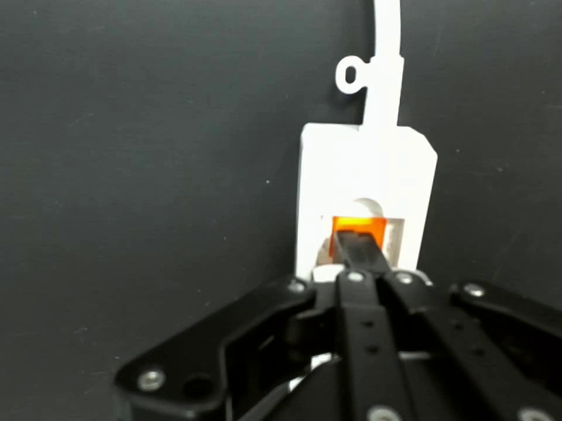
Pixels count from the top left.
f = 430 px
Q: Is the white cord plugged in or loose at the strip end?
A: Attached to the strip.
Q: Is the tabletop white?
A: No, it's dark.
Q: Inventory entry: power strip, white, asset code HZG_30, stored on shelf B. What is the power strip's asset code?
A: The asset code is HZG_30.
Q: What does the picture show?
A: A black robotic gripper reaches over a white power strip with an orange switch on a dark surface.
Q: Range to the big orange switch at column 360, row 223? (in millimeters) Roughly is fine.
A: Approximately 169 mm
